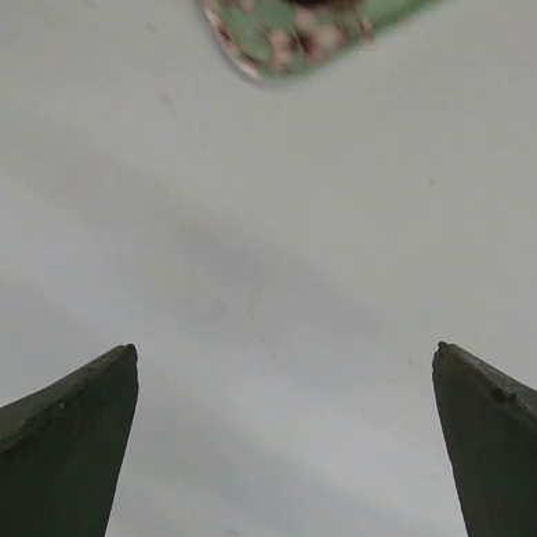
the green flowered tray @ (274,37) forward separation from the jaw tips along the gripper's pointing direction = 26.6 centimetres
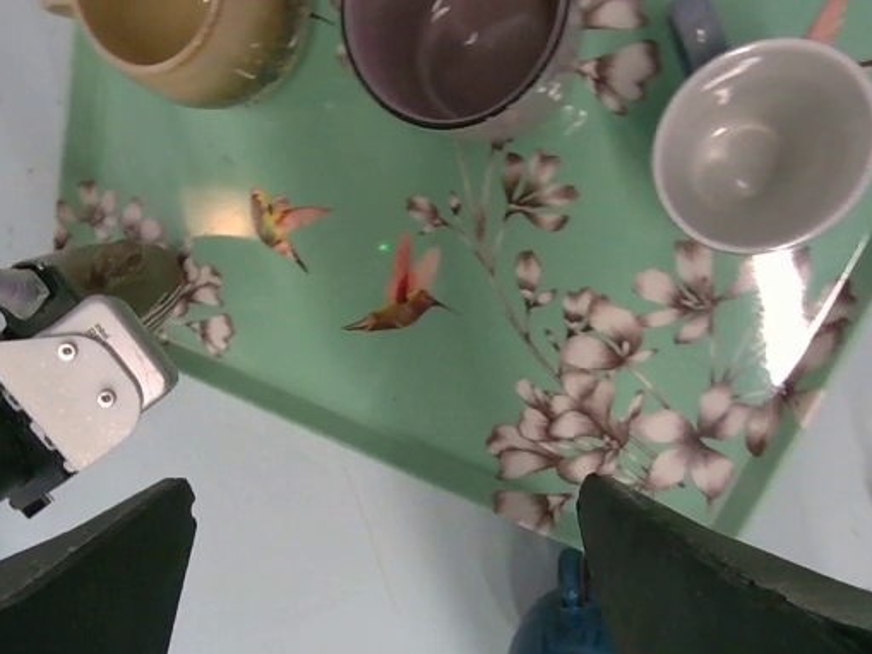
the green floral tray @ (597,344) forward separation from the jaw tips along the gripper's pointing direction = 16.4 centimetres
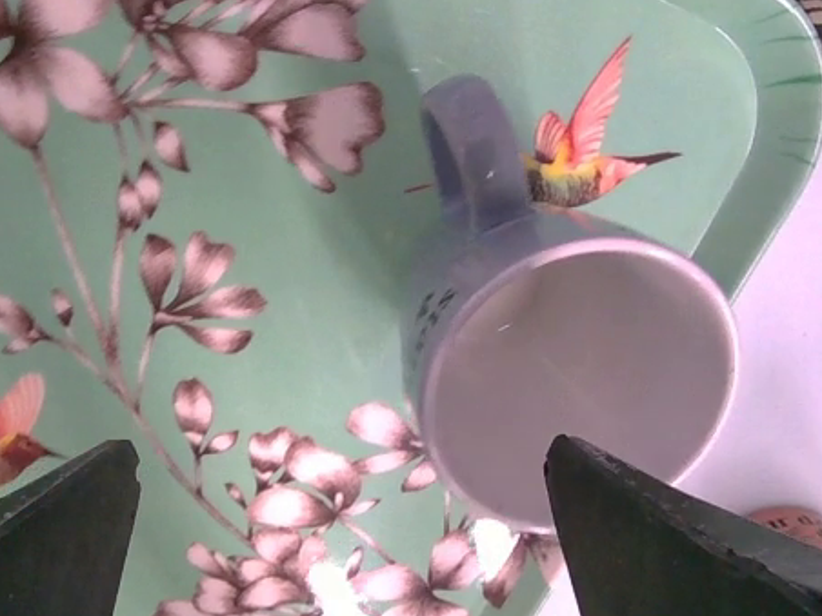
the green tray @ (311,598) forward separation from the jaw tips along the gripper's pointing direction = 2.6 centimetres
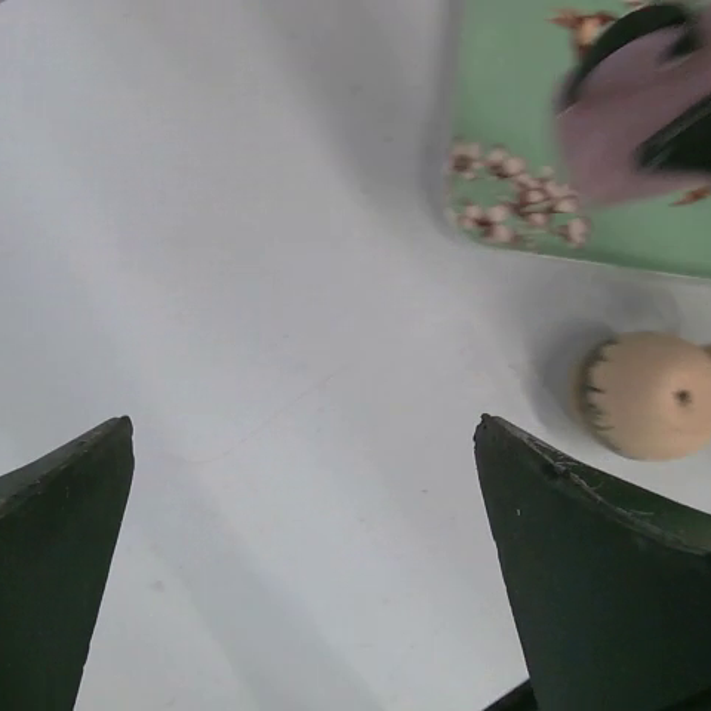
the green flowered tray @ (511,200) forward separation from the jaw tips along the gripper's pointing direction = 33.2 centimetres
